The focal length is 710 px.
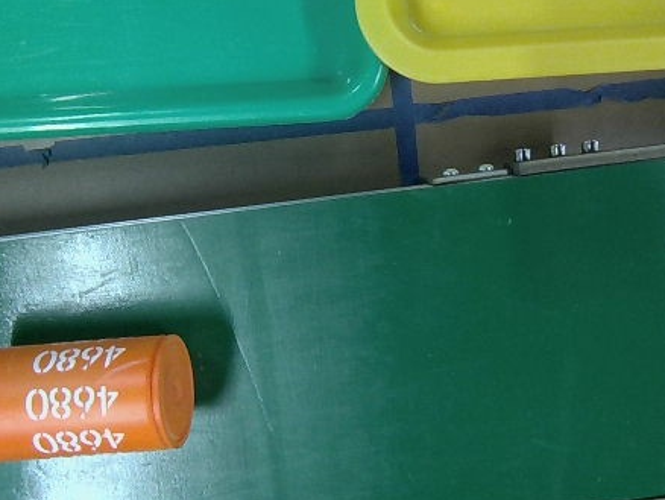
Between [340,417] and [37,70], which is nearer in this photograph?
[340,417]

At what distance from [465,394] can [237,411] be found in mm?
99

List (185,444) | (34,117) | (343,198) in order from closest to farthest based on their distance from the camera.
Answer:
(343,198)
(185,444)
(34,117)

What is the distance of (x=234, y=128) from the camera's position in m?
0.357

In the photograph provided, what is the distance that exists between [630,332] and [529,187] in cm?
7.6

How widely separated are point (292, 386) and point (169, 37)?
0.582 feet

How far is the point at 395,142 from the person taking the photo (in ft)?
1.158

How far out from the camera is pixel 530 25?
33.8cm

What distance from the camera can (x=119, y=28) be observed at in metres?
0.352

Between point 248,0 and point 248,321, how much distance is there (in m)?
0.154

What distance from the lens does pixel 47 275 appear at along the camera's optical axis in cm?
30.6

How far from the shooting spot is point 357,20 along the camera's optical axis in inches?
12.48

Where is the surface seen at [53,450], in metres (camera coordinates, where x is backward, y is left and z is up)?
(-0.289, 0.111, -0.081)

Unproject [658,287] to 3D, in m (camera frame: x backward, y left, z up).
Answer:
(-0.286, -0.136, -0.016)

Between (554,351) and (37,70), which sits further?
(37,70)

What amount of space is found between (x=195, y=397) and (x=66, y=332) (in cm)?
6.1

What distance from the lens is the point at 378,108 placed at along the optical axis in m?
0.351

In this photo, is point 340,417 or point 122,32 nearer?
point 340,417

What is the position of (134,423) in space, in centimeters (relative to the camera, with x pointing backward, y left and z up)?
(-28.0, 7.7, -6.8)

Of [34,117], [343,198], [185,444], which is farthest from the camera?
[34,117]

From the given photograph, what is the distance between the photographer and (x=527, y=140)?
0.349 meters

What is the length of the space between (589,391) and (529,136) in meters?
0.130

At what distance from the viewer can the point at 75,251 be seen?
11.93 inches
